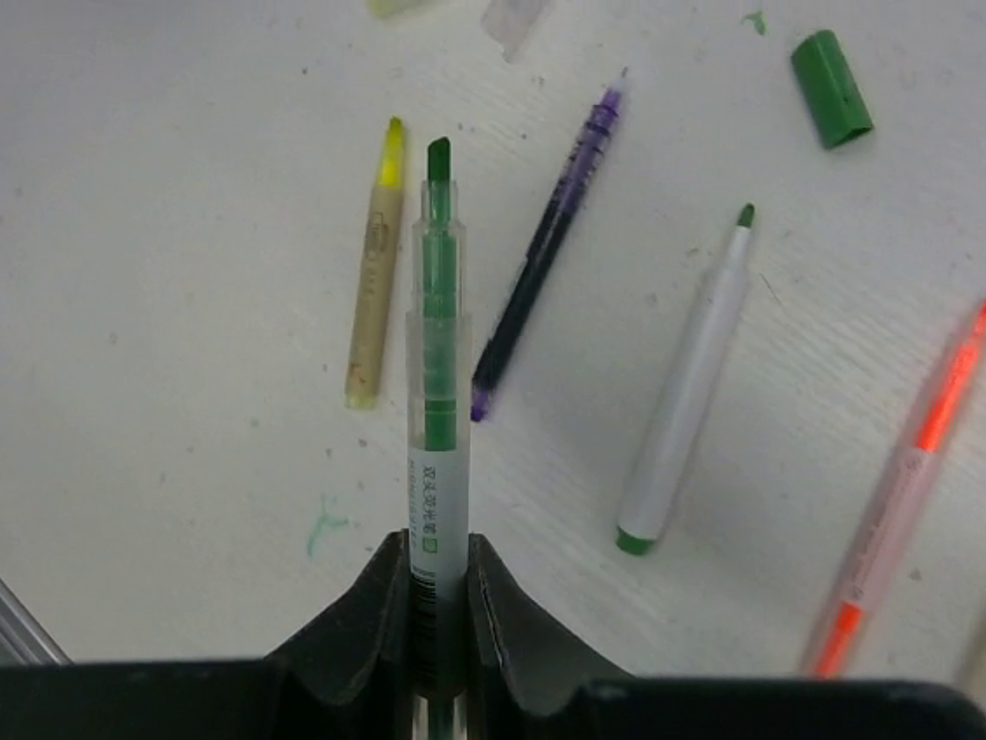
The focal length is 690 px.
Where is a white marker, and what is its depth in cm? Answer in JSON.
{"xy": [682, 406], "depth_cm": 21.4}
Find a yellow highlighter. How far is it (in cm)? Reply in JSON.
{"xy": [387, 200], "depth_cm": 24.7}
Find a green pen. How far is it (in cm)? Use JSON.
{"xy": [437, 322], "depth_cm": 11.8}
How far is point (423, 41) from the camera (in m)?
0.24
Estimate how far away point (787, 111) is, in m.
0.20
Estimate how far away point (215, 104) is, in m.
0.28
